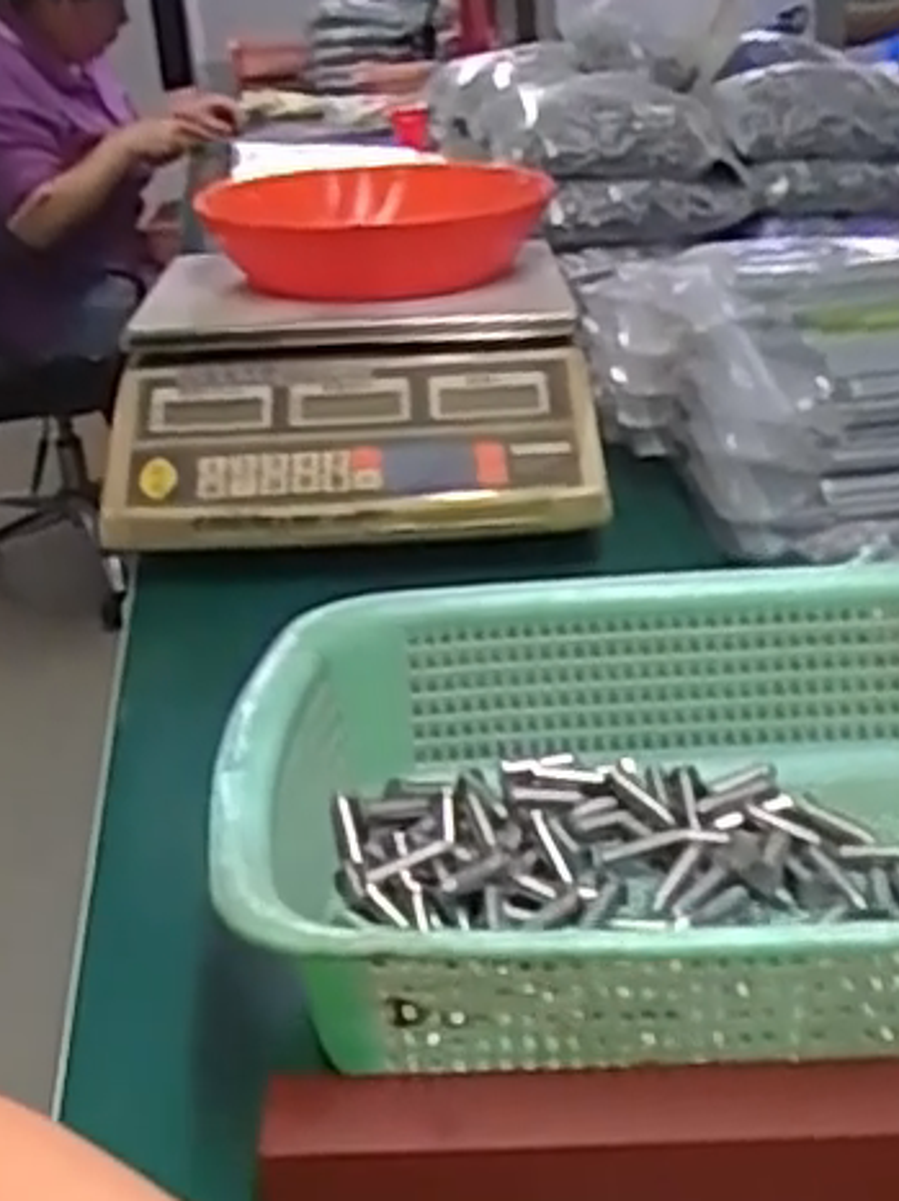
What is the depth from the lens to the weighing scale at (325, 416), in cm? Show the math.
Edge pixels: (115, 410), (593, 391)
Physical size across the view ~ 27.7 cm
Size in the image = sqrt((593 - 115)**2 + (410 - 391)**2) = 478 px
Focal length ~ 1470 px
Depth = focal length * physical size / size in the image = 1470 * 27.7 / 478 = 85.2 cm
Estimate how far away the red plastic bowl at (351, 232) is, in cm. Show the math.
Edge pixels: (194, 212), (553, 192)
Physical size across the view ~ 22.2 cm
Size in the image = sqrt((553 - 194)**2 + (212 - 192)**2) = 360 px
Depth = focal length * physical size / size in the image = 1470 * 22.2 / 360 = 90.7 cm
